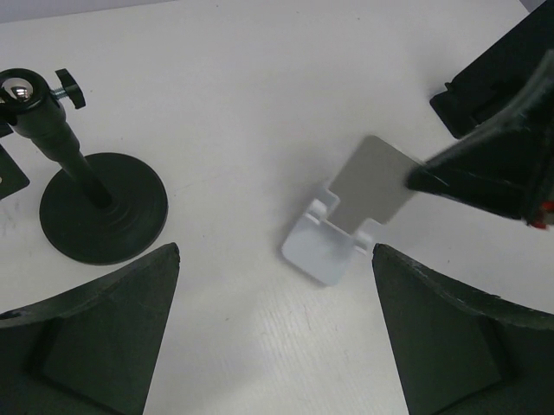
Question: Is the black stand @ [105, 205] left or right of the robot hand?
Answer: Left.

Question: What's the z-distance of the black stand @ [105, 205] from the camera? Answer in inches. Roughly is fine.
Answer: About 12 inches.

